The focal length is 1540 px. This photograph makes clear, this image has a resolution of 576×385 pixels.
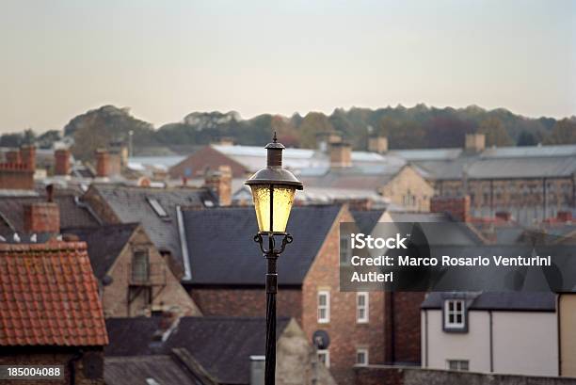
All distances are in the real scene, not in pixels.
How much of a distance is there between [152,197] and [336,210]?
7.78 meters

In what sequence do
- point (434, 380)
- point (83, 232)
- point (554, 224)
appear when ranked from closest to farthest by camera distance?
point (434, 380)
point (83, 232)
point (554, 224)

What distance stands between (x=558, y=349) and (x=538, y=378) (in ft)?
22.6

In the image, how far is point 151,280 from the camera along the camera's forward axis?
49.8 meters

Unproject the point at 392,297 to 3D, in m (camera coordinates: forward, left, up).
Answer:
(53.91, -3.63, -3.68)

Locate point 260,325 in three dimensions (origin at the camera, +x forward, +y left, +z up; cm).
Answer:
(4216, 76, -363)

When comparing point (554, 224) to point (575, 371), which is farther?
point (554, 224)

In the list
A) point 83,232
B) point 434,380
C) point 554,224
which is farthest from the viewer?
point 554,224

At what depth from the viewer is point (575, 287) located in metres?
40.5

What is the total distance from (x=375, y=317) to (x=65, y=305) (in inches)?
1096

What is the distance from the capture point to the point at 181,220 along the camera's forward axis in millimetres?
56344

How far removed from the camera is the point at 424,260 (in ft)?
116

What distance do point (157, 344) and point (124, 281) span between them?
6.83 metres

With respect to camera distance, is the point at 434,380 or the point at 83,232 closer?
the point at 434,380

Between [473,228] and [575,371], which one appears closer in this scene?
[575,371]

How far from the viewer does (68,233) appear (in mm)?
50625

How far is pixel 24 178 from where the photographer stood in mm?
69688

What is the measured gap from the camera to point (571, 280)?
3969 centimetres

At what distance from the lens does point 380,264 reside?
111ft

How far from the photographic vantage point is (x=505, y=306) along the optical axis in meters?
46.2

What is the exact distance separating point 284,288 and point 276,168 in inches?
1407

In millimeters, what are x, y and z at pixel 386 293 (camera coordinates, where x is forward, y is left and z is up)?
(53750, -3426, -3508)

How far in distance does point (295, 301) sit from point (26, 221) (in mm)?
9713
